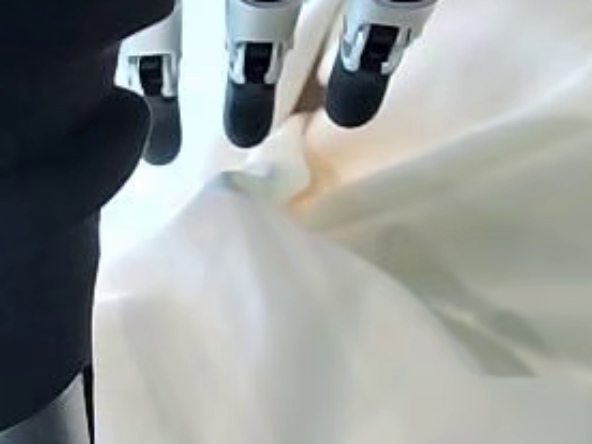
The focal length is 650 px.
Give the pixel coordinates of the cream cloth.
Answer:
(548, 301)

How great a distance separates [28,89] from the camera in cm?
5.3

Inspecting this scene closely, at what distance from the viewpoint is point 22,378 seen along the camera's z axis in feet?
0.221

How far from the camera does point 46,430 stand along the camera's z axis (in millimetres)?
73

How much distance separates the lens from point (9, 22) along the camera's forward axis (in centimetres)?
4.8

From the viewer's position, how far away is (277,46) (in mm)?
159

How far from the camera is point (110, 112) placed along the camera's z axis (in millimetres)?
64

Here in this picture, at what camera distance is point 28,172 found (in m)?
0.057
